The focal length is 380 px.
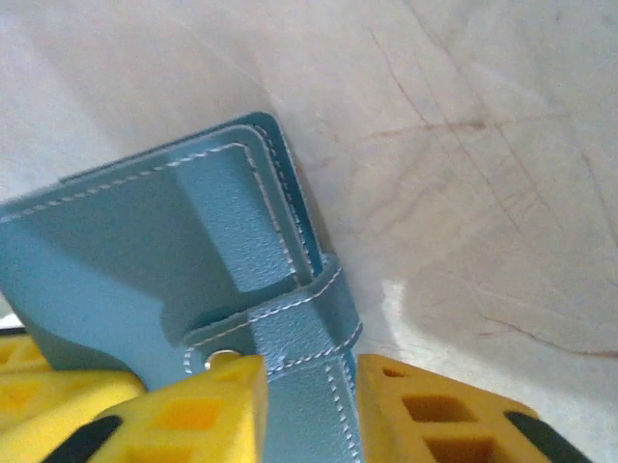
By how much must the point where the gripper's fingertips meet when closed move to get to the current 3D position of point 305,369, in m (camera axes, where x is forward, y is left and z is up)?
(0.003, 0.001, 0.000)

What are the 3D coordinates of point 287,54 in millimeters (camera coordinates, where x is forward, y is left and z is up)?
(88, 4, 42)

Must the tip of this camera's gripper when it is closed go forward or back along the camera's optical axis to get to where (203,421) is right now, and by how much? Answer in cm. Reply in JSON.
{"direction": "back", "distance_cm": 2.1}

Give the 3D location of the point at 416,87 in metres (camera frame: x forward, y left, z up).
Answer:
(0.076, -0.023, 0.029)

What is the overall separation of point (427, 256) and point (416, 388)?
0.031m

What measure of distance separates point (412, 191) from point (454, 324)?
0.035m

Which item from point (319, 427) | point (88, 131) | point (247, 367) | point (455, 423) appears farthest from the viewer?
point (88, 131)

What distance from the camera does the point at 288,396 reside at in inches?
3.95

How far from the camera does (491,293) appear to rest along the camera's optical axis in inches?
3.33

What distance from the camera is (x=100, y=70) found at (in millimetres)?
128

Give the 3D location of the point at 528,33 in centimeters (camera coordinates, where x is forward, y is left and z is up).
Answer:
(6.3, -3.8, 3.3)

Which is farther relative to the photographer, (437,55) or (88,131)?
(88,131)

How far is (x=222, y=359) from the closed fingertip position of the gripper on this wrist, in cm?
2.2

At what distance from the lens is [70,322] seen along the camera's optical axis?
0.096 m

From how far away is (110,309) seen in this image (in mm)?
95

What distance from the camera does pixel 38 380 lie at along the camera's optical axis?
9.9cm

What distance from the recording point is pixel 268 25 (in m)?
0.088

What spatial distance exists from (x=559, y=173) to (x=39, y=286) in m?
0.115

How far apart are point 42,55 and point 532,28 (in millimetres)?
163

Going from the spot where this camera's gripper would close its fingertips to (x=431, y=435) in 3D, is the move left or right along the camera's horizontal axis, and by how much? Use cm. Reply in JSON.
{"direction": "right", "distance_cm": 1.8}

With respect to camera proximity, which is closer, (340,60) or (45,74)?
(340,60)

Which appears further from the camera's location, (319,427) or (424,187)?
(319,427)

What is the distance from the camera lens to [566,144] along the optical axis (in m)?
0.066

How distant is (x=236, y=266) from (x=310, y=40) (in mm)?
54

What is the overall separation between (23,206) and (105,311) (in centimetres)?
3.0

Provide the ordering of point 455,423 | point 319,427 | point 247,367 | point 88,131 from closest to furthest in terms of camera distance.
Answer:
point 455,423
point 247,367
point 319,427
point 88,131

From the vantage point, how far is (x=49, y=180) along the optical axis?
0.597ft
